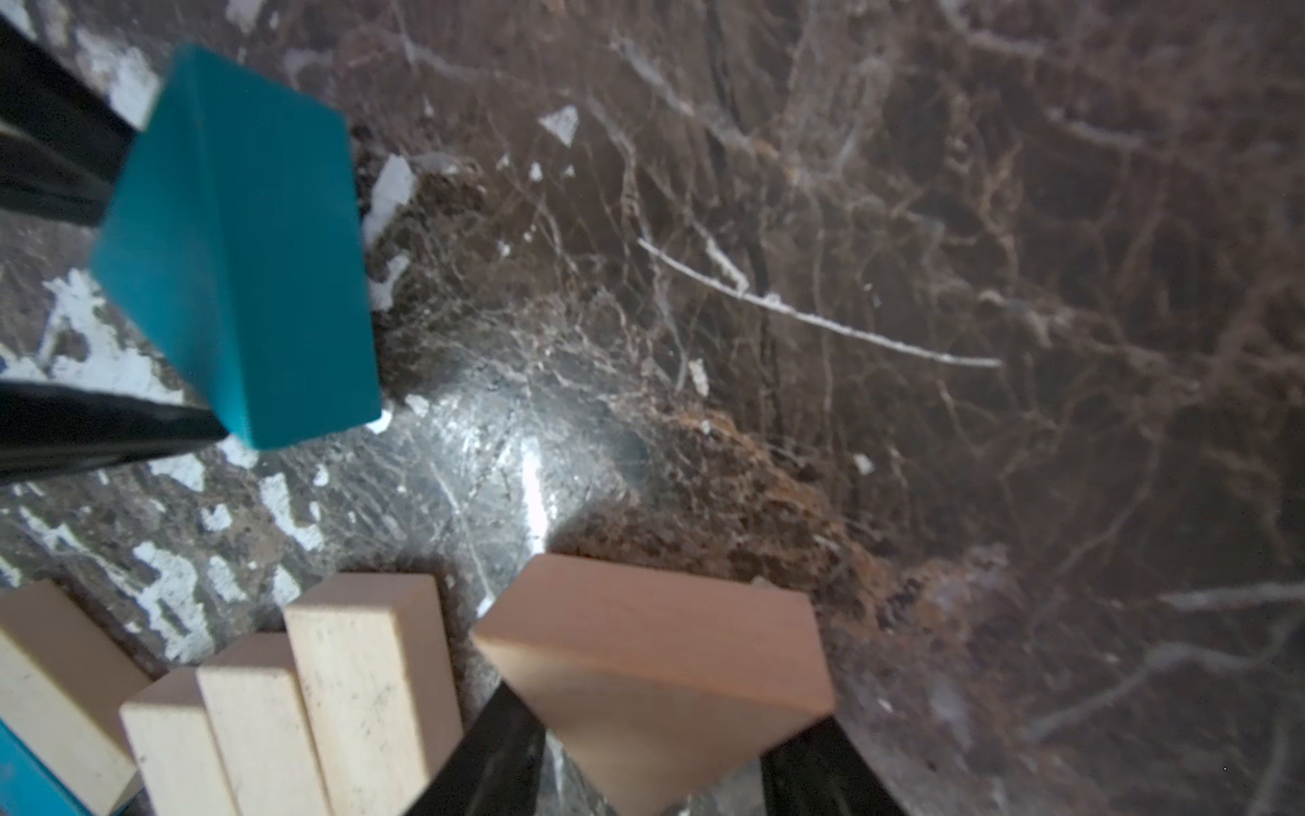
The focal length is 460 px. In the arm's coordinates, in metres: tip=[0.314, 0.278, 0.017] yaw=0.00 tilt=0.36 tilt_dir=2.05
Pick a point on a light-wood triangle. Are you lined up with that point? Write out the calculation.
Light-wood triangle: at (657, 664)
Spot straight below the gripper: (650, 670)
Gap right in the image ≈ 0.005 m
Gap up in the image ≈ 0.018 m
Image right, in the arm's axes = (cos(yaw), sin(yaw)) = (cos(0.00), sin(0.00)) = (1.000, 0.000)
Image up, in the arm's axes = (-sin(yaw), cos(yaw)) = (0.000, 1.000)
Move = gap right * image right + gap up * image up = 0.005 * (1.000, 0.000) + 0.018 * (0.000, 1.000) = (0.005, 0.018) m
Goal = tip + move = (0.314, 0.278) + (0.005, 0.018) = (0.319, 0.296) m
Distance to move = sqrt(0.005^2 + 0.018^2) = 0.019 m
Lined up (within 0.02 m)? 0.019 < 0.02, so yes
